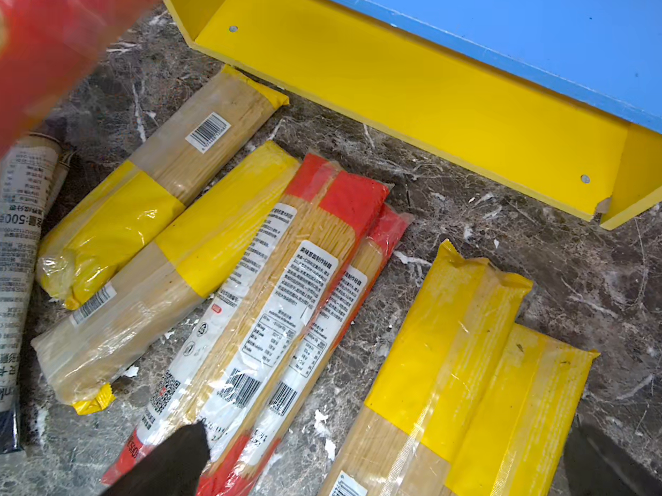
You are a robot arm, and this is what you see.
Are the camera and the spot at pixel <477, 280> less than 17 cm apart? no
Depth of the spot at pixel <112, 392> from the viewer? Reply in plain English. The distance from the camera to the spot at pixel <112, 392> is 33.2 cm.
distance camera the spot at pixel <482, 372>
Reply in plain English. The picture puts the spot at pixel <482, 372> at a depth of 28.2 cm.
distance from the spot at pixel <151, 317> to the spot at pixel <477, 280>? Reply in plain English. In the real scene, the spot at pixel <151, 317> and the spot at pixel <477, 280> are separated by 27.6 cm, point to point.
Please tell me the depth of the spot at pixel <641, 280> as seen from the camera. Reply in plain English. From the viewpoint of this photo, the spot at pixel <641, 280> is 31.7 cm away.
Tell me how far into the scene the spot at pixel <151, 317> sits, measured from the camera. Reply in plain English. From the lens, the spot at pixel <151, 317> is about 32.2 cm away.
